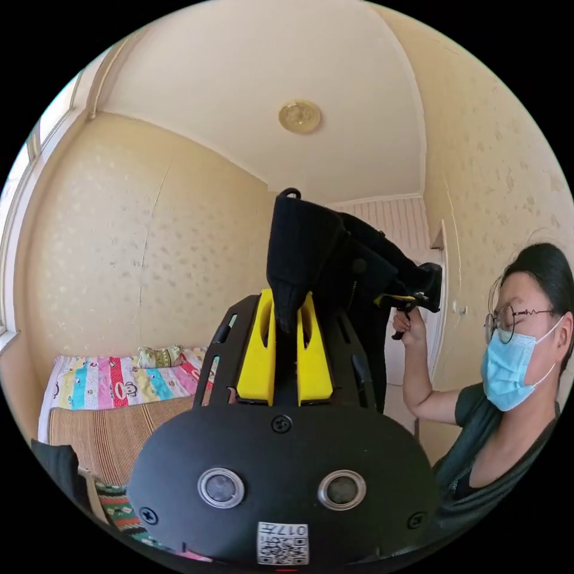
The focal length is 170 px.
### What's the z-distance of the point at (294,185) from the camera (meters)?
2.65 m

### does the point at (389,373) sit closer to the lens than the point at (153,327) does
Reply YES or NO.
NO

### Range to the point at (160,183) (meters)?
1.33 m

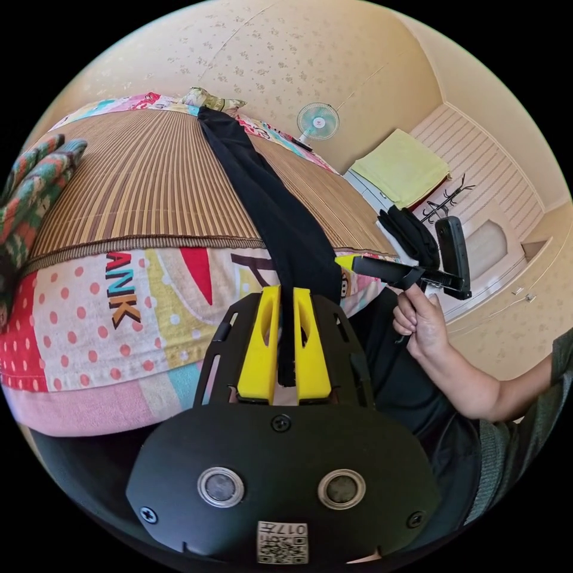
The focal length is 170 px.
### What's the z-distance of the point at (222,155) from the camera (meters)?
0.33 m

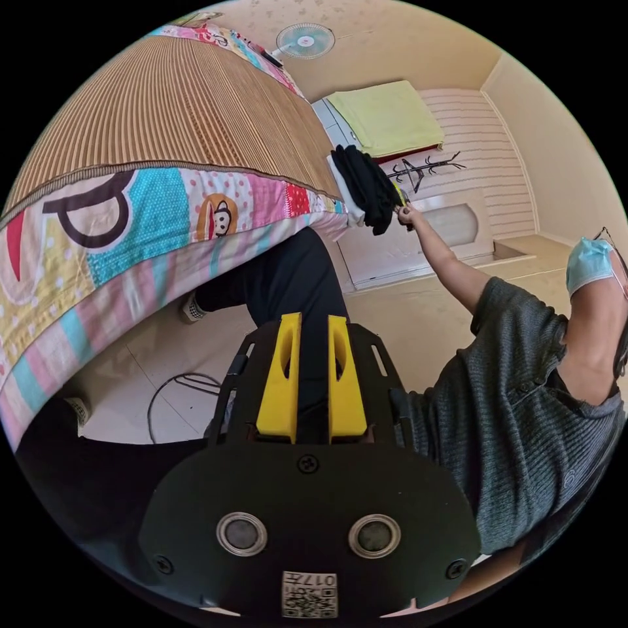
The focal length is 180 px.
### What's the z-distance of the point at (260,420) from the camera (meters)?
0.06 m

